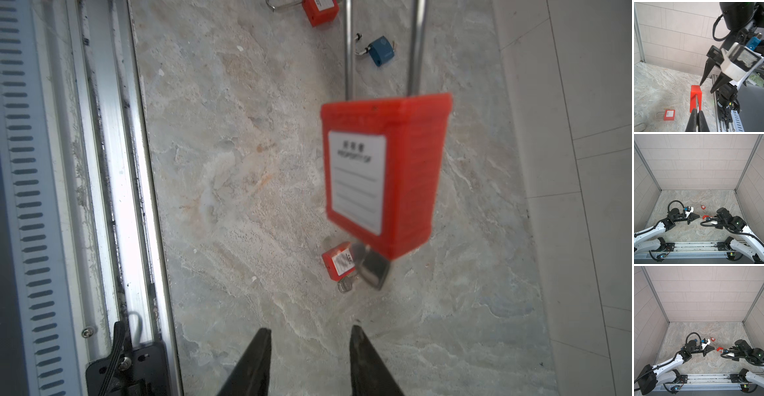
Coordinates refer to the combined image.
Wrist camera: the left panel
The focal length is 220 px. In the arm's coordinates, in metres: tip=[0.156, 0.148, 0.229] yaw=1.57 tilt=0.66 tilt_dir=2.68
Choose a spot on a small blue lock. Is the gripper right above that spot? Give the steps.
Small blue lock: at (381, 51)
Where the gripper would land: (248, 273)
Offset right in the picture ≈ 0.210 m
Offset up in the picture ≈ 0.342 m
Picture right, in the arm's axes = (cos(yaw), sin(yaw)) = (cos(1.57), sin(1.57)) = (0.001, 1.000)
Picture up, in the arm's axes = (-sin(yaw), cos(yaw)) = (-1.000, 0.001)
Move = offset right * picture right + offset up * picture up = 0.210 * (0.001, 1.000) + 0.342 * (-1.000, 0.001) = (-0.342, 0.210) m
Target = tip + move = (0.156, 0.148) + (-0.342, 0.210) = (-0.186, 0.358) m
Distance to move = sqrt((-0.342)^2 + 0.210^2) = 0.401 m
Lined up (within 0.02 m)? 0.401 >= 0.02, so no
